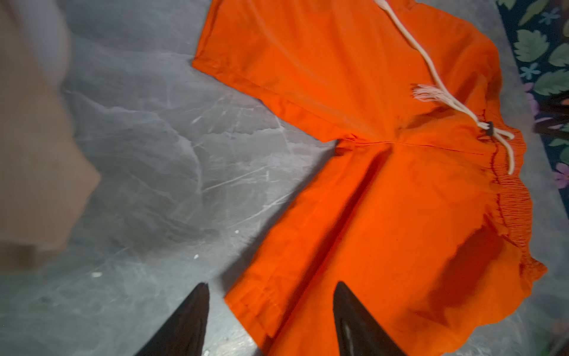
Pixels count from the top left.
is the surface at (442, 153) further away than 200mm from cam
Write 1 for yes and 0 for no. 1
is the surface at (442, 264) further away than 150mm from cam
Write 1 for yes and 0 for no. 1
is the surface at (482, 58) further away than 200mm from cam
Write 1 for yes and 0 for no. 1
